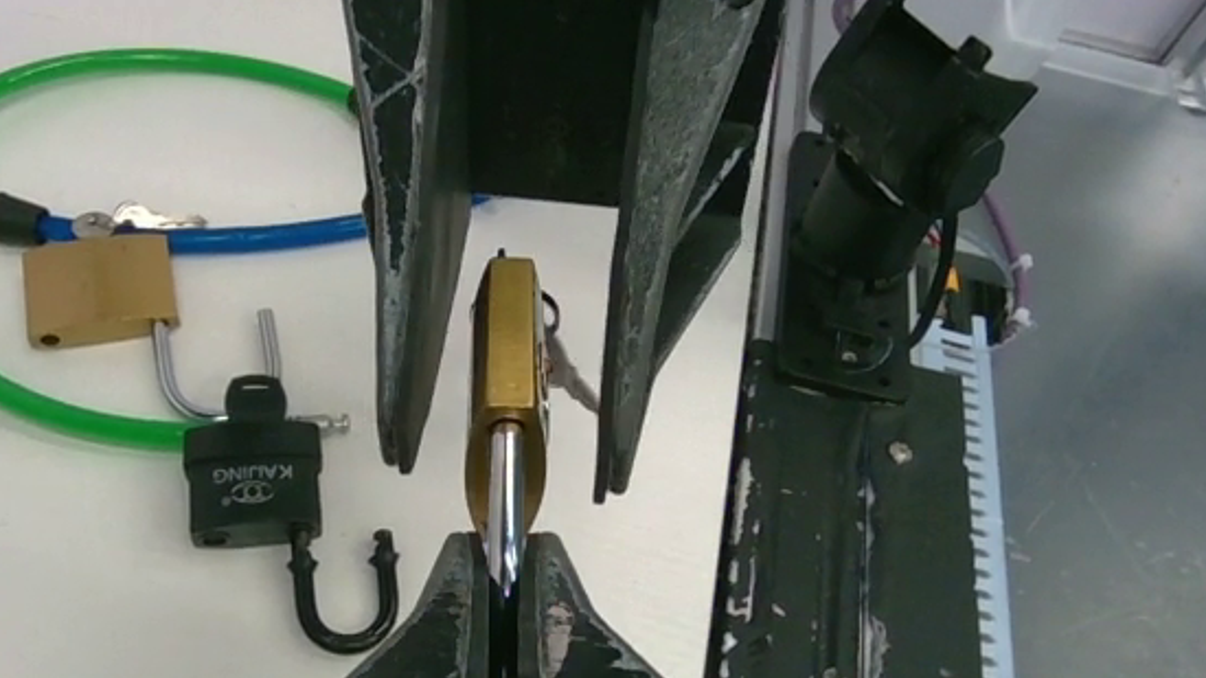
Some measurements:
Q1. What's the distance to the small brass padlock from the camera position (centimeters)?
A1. 44.7 cm

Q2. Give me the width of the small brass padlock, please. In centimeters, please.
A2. 6.6 cm

